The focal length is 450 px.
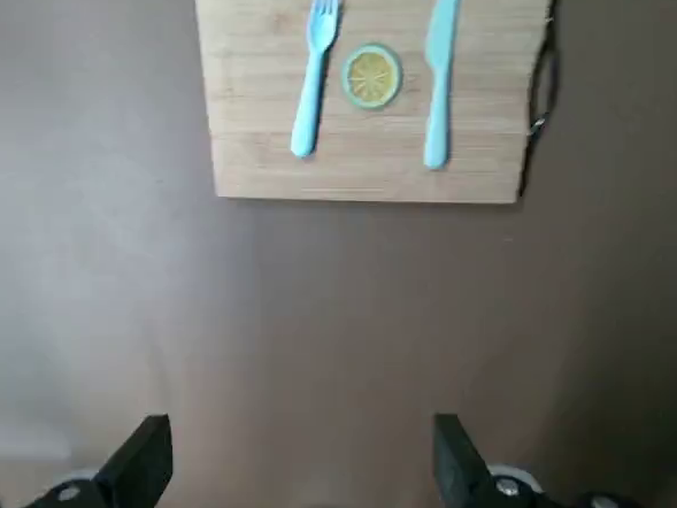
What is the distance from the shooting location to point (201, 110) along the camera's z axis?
49.0cm

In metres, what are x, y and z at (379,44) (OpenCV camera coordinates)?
(0.040, -0.205, 0.439)

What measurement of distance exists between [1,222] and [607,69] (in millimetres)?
725

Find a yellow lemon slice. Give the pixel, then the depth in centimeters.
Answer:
[371, 75], 44.9 centimeters

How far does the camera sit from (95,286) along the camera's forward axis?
58.9cm

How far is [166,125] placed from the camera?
0.499m

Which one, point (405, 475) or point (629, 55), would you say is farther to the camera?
point (405, 475)

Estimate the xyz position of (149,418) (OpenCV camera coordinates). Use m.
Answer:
(-0.066, 0.058, 0.154)

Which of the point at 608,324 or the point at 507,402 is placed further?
the point at 507,402

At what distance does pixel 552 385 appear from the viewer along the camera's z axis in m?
0.578

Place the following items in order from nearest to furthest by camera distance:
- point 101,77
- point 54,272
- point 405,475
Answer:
point 101,77 < point 54,272 < point 405,475

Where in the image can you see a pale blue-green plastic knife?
(439,70)

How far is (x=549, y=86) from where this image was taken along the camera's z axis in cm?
45.0

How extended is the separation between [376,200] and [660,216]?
0.308m

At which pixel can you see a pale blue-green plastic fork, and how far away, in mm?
[312, 67], 448 mm

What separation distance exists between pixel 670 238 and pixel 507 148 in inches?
8.39

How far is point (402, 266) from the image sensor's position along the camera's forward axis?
1.760ft

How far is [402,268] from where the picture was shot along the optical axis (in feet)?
1.765

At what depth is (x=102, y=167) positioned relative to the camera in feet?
1.722

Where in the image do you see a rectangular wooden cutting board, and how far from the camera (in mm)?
[260, 159], 491 mm

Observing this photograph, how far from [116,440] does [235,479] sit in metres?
0.199
